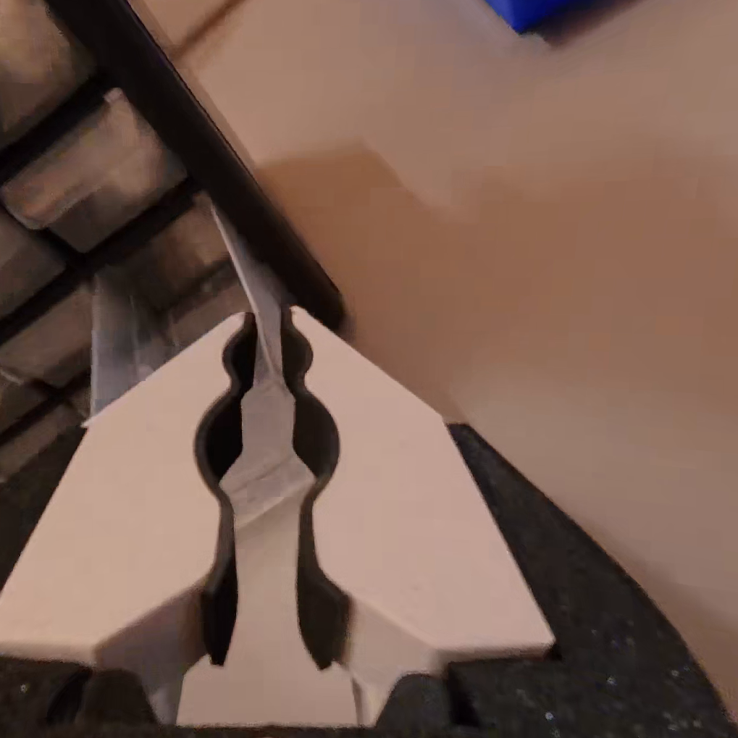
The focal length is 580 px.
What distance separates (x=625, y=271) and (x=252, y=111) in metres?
0.279

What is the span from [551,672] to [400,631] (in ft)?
0.052

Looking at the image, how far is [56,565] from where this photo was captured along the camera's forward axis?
6.7 centimetres

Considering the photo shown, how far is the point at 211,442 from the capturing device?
0.303 ft

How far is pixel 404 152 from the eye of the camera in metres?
0.335

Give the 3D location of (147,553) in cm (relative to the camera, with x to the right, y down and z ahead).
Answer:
(-2.9, 2.4, 7.0)

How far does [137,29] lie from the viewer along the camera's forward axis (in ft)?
0.514

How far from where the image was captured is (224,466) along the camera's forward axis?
0.336 feet

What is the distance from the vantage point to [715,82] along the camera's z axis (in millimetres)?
284

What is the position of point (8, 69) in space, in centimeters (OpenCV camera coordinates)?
(-10.3, -8.4, 15.0)

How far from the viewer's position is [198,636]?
6.7cm

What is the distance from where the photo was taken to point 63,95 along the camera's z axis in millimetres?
165

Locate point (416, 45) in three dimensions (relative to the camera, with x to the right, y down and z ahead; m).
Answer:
(0.022, -0.198, 0.372)

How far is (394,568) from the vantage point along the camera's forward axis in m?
0.074
